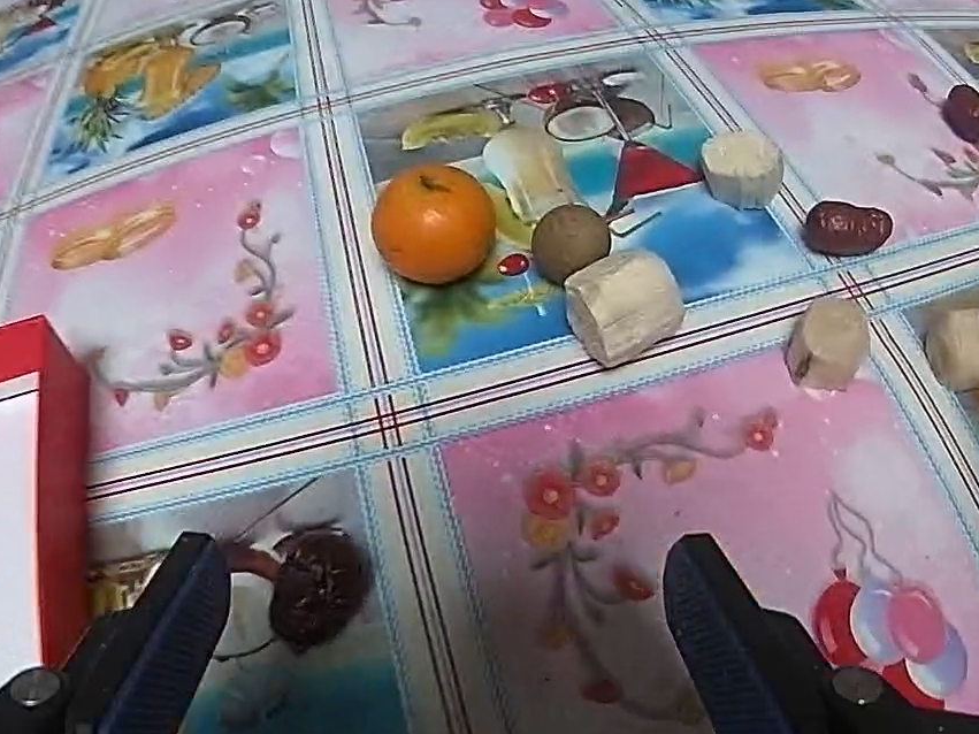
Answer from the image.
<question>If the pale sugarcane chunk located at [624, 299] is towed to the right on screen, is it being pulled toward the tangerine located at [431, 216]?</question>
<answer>no</answer>
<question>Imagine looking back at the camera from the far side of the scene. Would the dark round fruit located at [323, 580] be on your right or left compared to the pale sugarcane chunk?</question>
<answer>right</answer>
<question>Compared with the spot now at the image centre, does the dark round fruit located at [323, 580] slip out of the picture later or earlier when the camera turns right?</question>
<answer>earlier</answer>
